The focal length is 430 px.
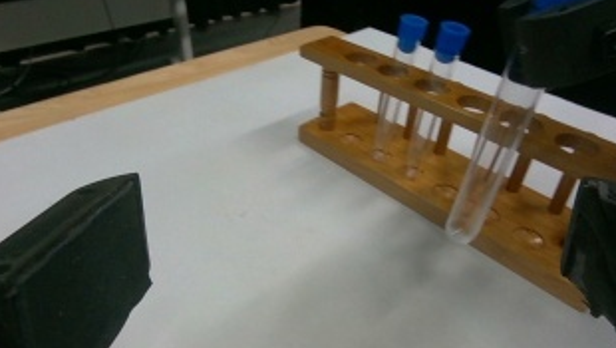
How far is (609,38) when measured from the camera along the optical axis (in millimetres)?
119

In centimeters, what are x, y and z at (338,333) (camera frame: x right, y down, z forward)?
(1.6, 8.5, 22.9)

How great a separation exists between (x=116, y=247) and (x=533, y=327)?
9.23 inches

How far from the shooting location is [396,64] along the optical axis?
28.9 centimetres

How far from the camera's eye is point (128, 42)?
6.968 feet

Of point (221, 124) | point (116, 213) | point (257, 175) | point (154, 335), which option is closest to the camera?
point (116, 213)

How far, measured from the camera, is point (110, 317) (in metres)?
0.07

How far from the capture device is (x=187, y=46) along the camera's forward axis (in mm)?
1797

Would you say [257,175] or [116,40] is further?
[116,40]

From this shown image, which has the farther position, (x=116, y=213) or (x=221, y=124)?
(x=221, y=124)

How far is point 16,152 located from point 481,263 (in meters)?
0.36

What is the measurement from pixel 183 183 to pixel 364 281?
155mm

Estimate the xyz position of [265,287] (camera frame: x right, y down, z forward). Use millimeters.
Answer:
(-25, 66, 252)

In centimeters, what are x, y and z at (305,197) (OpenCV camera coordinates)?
(-0.2, 1.8, 31.6)

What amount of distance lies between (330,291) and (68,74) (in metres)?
1.97

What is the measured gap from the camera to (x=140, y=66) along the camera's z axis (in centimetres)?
193.9

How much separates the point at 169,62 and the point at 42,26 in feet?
1.84

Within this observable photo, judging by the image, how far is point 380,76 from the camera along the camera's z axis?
28.4 cm

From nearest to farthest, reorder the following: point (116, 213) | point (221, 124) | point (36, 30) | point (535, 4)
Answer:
point (116, 213) → point (535, 4) → point (221, 124) → point (36, 30)

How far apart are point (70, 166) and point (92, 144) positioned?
0.105 ft

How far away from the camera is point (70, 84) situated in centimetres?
177.7

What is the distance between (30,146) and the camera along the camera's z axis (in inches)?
14.19

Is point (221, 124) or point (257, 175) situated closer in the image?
point (257, 175)
